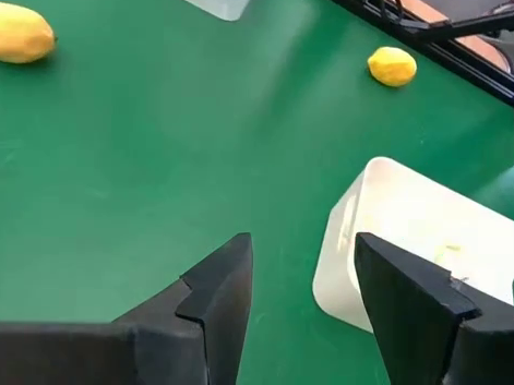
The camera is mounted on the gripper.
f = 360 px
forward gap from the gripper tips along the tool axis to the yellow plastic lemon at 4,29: 8.9 in
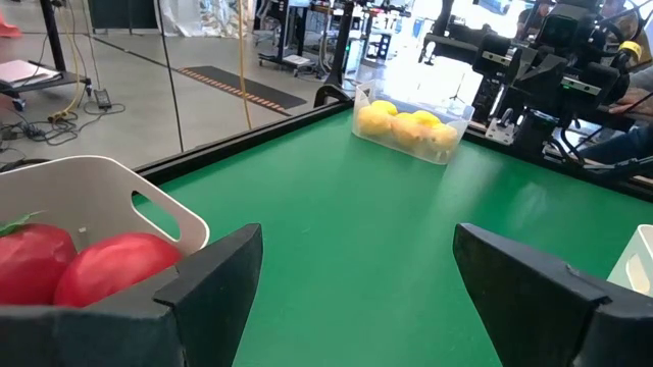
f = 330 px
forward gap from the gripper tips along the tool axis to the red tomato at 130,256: 2.5 in
